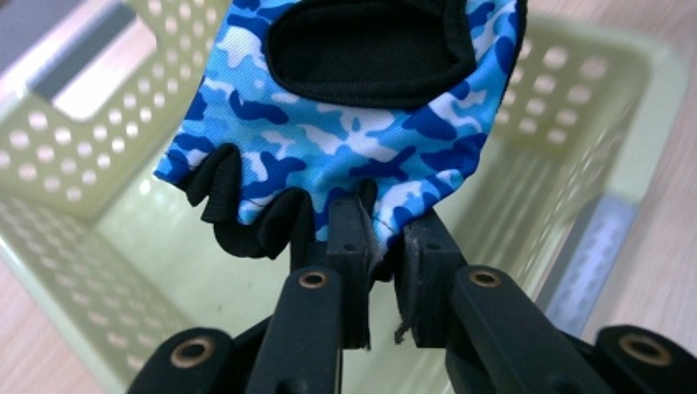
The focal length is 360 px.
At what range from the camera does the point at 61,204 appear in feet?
0.789

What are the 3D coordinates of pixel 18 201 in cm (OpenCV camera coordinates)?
(-20.2, 0.2, 21.7)

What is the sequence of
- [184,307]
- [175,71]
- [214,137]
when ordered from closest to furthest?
[214,137], [184,307], [175,71]

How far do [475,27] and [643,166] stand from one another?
7.5 centimetres

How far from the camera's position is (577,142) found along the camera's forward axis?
17.9 cm

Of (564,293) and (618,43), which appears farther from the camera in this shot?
(618,43)

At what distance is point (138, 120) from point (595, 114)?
0.283 meters

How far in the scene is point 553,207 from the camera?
176 mm

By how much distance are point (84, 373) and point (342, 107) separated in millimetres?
238

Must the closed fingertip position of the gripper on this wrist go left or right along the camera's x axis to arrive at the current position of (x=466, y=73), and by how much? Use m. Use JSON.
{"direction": "right", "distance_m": 0.018}

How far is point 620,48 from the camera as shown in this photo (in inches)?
5.23

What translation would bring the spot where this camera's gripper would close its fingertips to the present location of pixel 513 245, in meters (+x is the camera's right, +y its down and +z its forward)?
(0.078, 0.018, 0.076)

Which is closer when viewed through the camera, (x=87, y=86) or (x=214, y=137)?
(x=214, y=137)

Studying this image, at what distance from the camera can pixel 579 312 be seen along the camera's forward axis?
100 millimetres

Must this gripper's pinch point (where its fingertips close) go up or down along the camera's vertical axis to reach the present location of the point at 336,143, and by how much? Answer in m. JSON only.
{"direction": "up", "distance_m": 0.021}

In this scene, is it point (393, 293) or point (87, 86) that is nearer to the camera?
point (393, 293)

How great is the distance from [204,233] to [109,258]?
60mm

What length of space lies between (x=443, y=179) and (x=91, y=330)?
148mm

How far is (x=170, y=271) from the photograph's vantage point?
22.8 centimetres

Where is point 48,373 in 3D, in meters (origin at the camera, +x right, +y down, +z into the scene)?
(-0.183, 0.108, 0.217)

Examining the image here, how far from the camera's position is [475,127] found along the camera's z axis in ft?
0.281

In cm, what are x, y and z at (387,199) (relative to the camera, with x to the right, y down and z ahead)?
(1.0, 0.1, 9.2)

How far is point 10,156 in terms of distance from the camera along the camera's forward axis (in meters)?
0.212

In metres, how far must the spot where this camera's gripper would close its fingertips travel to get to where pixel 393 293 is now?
0.092

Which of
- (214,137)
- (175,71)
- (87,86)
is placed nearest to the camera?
(214,137)

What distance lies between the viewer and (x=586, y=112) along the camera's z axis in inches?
6.44

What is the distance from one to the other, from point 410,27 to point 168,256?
0.212 metres
